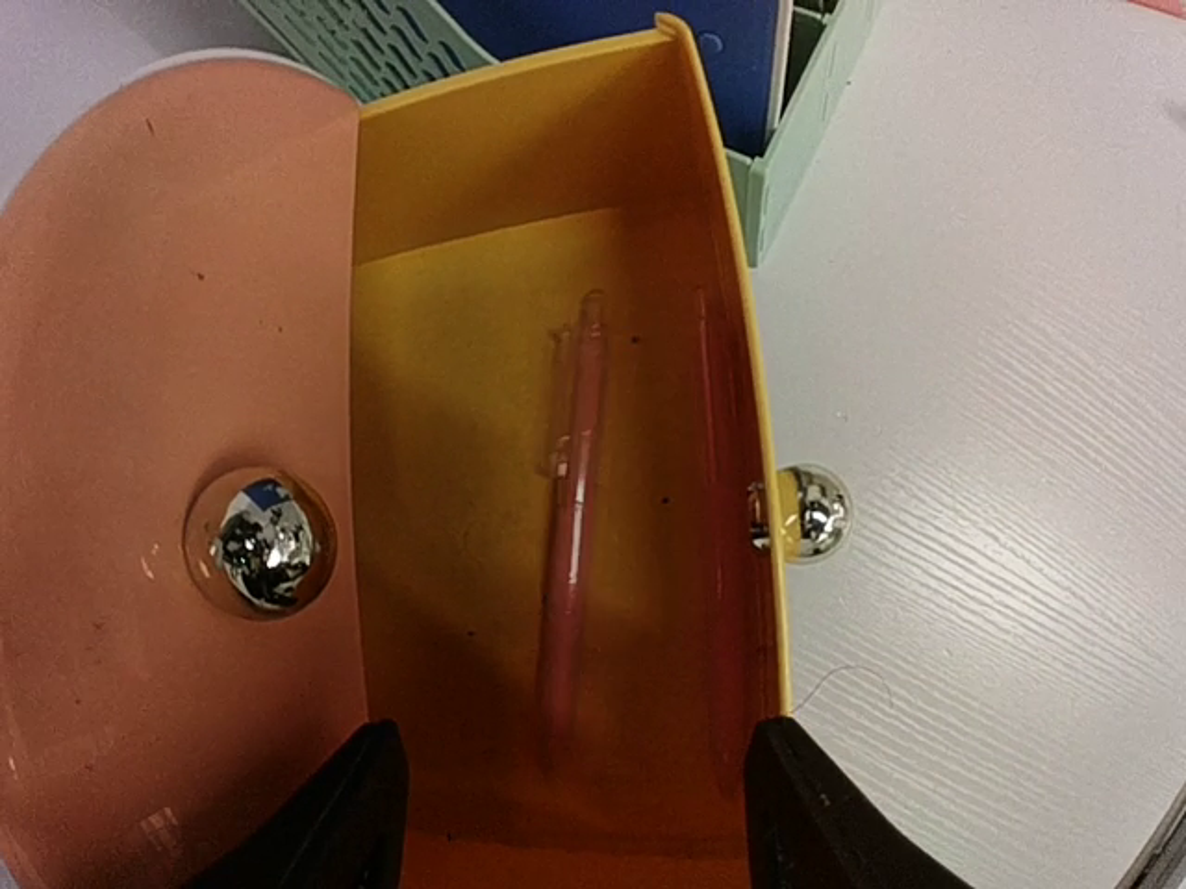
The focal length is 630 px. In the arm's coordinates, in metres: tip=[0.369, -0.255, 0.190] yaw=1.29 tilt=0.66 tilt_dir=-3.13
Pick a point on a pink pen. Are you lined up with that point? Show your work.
Pink pen: at (558, 667)
Where the gripper would land if lowered straight down: (636, 672)
Offset right in the picture ≈ -0.023 m
Offset up in the picture ≈ 0.001 m
Picture right, in the arm's axes = (cos(yaw), sin(yaw)) = (cos(1.29), sin(1.29)) = (0.277, 0.961)
Picture up, in the arm's axes = (-sin(yaw), cos(yaw)) = (-0.961, 0.277)
Move = offset right * picture right + offset up * picture up = -0.023 * (0.277, 0.961) + 0.001 * (-0.961, 0.277) = (-0.007, -0.022) m
New position = tip + move = (0.369, -0.255) + (-0.007, -0.022) = (0.362, -0.277) m
Length of the move = sqrt((-0.007)^2 + (-0.022)^2) = 0.023 m
Lined up (within 0.02 m)? 0.023 >= 0.02, so no
